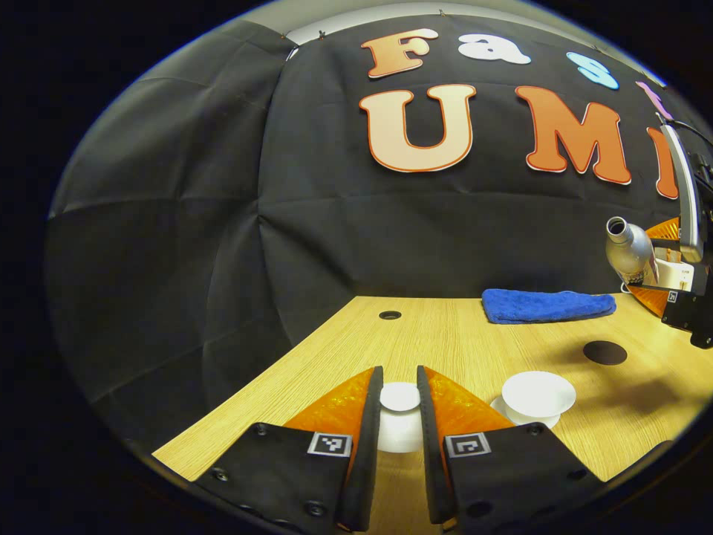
**Question:** the depth at the bare wooden table near (454, 342)? Answer in a sentence.
**Answer:** The bare wooden table near (454, 342) sits about 40.0cm away.

**Question:** the depth at the point at (391, 290)? Answer in a sentence.
**Answer:** The point at (391, 290) sits about 69.1cm away.

**Question:** the depth at the point at (249, 409)? Answer in a sentence.
**Answer:** The point at (249, 409) sits about 22.7cm away.

**Question:** the depth at the point at (318, 280)? Answer in a sentence.
**Answer:** The point at (318, 280) sits about 71.2cm away.

**Question:** the depth at the point at (563, 180)? Answer in a sentence.
**Answer:** The point at (563, 180) sits about 39.5cm away.

**Question:** the depth at the point at (253, 198)? Answer in a sentence.
**Answer:** The point at (253, 198) sits about 60.6cm away.

**Question:** Estimate the distance that separates the point at (391, 290) and the bare wooden table near (454, 342). Tell me briefly.
**Answer:** Roughly 31.3cm.

**Question:** What's the length of the vector from the point at (253, 198) to the point at (425, 108)? Tell me briefly.
**Answer:** Straight line: 55.1cm.

